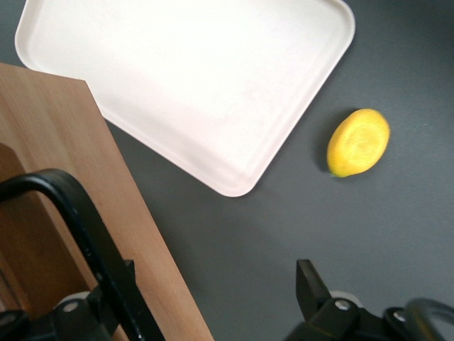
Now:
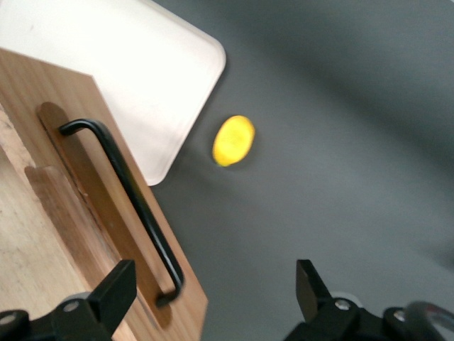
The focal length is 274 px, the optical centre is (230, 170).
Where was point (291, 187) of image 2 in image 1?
[423, 209]
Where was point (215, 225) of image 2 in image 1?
[311, 251]
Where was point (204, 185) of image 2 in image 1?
[303, 200]
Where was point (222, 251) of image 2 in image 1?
hidden
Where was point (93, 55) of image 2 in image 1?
[171, 23]
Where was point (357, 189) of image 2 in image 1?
out of view
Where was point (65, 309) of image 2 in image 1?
on the gripper
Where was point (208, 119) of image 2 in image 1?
[319, 113]
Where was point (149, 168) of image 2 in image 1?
[232, 173]
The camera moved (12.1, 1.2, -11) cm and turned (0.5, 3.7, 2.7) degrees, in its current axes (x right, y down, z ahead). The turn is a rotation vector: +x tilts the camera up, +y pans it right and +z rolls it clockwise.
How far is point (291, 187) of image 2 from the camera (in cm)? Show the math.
Same point in image 1: (423, 209)
Lens distortion: small
Corrected for the turn = (423, 209) rotated by (-0.5, -3.7, -2.7) degrees = (399, 201)
Shift in x = 399 - 291 = 108 px
Pixels from centre = 399 - 230 = 169 px
Depth = (focal length · move right - pixels from centre · move ahead) / shift = (274 · 12.1 - 169 · (-11)) / 108 = (3315.4 - (-1859)) / 108 = 5174.4 / 108 = 47.9 cm
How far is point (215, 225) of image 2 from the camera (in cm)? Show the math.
Same point in image 1: (311, 251)
Lens distortion: small
Corrected for the turn = (311, 251) rotated by (-0.5, -3.7, -2.7) degrees = (296, 249)
Shift in x = 296 - 215 = 81 px
Pixels from centre = 296 - 230 = 66 px
Depth = (focal length · move right - pixels from centre · move ahead) / shift = (274 · 12.1 - 66 · (-11)) / 81 = (3315.4 - (-726)) / 81 = 4041.4 / 81 = 49.9 cm
